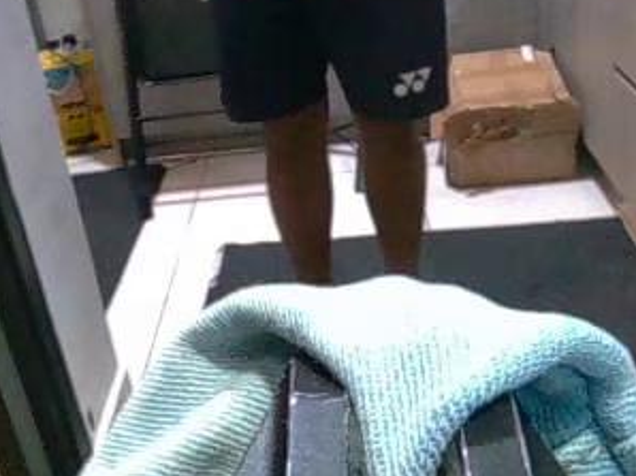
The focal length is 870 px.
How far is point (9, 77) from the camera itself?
1029 mm

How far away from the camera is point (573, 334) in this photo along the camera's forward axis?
94 millimetres

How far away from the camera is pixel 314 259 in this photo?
138.6 cm

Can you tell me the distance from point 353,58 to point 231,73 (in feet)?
0.557

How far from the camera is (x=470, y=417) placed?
0.280ft

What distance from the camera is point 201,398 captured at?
4.49 inches

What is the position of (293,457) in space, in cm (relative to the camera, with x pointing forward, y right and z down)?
(7.8, -0.2, 2.0)

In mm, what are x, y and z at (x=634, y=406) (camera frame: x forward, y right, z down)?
(102, 36, 19)

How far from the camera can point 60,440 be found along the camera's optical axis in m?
1.102

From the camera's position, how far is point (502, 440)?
81 millimetres

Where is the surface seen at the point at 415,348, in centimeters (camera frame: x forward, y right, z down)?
(8.9, 1.0, 1.1)

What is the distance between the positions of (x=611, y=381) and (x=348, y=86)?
1158 mm

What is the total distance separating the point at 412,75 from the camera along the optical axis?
120.5 centimetres

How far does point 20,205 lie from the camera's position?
1021 mm

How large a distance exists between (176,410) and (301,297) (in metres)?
0.026
